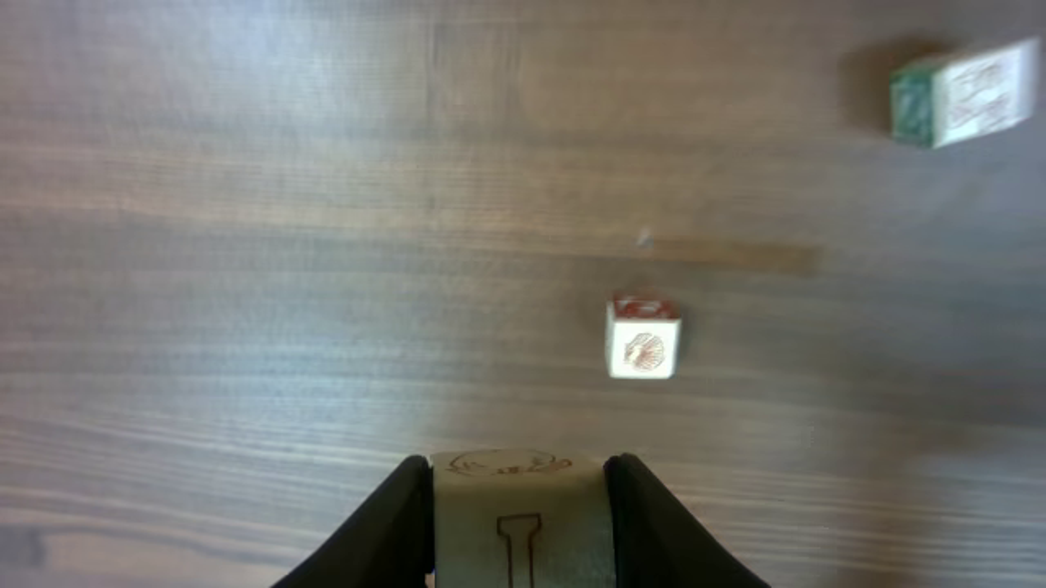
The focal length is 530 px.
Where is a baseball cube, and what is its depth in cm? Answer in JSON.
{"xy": [644, 320], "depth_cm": 24.6}
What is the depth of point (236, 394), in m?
0.313
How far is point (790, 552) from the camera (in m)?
0.332
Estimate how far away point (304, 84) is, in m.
0.243
